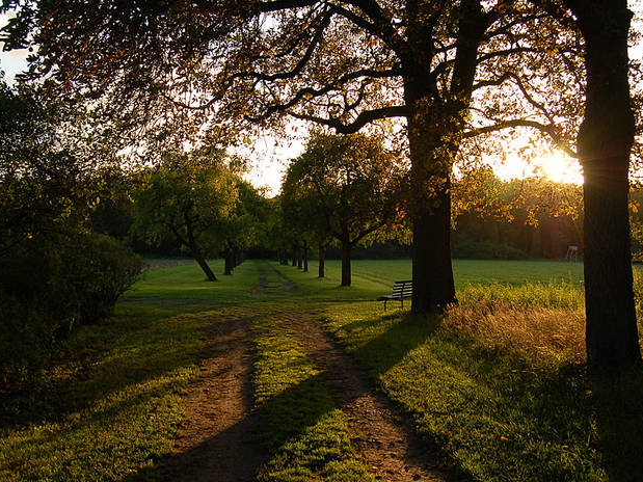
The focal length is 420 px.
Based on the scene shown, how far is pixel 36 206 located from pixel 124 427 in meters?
4.67

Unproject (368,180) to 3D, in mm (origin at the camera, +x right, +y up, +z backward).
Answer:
(3553, 4605, -31540)

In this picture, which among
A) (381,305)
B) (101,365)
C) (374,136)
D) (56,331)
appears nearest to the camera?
(101,365)

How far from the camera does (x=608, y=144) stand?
6.77 metres

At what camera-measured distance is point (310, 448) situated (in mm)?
5075

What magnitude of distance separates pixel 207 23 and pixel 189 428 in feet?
24.7

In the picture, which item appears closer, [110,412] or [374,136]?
[110,412]

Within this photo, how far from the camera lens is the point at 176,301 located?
22.1m

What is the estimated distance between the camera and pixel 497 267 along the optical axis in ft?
233

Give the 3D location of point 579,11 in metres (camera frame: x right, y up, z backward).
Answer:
(4.39, 3.91, -7.07)

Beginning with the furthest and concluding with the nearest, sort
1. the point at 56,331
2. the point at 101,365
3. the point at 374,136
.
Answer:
the point at 374,136 → the point at 56,331 → the point at 101,365

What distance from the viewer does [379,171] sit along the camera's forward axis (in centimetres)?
1532

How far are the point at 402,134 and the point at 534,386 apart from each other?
6.33m

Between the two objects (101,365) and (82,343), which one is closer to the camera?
(101,365)

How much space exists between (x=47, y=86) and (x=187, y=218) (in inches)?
1270

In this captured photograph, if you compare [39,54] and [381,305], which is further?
[381,305]

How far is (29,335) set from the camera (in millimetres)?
7884

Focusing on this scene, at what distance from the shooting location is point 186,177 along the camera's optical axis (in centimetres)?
1241

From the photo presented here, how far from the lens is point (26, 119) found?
10.8 meters

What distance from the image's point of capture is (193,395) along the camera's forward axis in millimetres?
7300

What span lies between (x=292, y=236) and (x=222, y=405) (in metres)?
38.5

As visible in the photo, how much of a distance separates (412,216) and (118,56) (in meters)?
7.74

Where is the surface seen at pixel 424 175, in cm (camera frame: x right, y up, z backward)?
(247, 158, -999)
